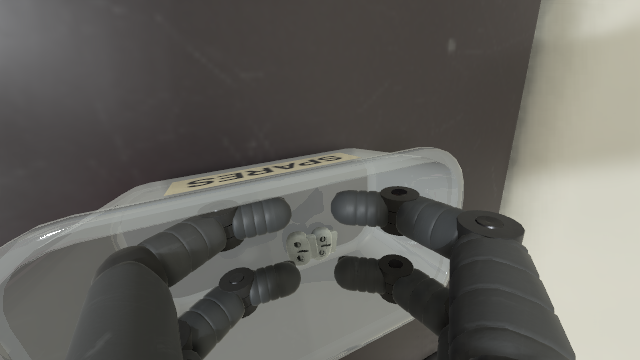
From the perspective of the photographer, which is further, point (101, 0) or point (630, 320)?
point (630, 320)

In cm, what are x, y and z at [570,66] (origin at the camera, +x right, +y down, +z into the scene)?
(19.3, -8.7, 18.6)

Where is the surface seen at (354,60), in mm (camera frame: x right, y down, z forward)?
(19, -67, 136)

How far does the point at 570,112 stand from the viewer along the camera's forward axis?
19.1 centimetres

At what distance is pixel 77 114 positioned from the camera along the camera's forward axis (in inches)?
3.76

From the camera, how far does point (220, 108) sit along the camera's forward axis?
11.5 centimetres

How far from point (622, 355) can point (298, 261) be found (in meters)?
0.272

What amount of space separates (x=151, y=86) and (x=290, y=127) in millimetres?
63

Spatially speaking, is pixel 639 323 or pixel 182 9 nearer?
pixel 182 9

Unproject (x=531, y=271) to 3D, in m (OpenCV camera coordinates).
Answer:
(0.049, 0.021, 0.057)

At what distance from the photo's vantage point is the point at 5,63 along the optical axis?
8.4 centimetres

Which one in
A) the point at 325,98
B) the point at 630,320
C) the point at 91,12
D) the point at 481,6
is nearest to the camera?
the point at 91,12

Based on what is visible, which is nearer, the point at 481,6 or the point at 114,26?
the point at 114,26

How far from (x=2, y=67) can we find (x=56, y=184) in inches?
1.72

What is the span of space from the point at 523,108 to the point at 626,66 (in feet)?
0.204

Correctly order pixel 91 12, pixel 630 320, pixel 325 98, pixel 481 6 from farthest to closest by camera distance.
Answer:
1. pixel 630 320
2. pixel 481 6
3. pixel 325 98
4. pixel 91 12

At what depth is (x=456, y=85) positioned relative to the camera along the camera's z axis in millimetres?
172

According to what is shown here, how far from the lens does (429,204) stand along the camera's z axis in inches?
3.51

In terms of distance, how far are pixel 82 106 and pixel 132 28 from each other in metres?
0.036

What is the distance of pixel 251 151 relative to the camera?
0.127 m

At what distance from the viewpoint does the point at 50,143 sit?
9.5 centimetres

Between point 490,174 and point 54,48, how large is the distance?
0.286 m

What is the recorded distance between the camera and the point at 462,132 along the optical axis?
18.8cm
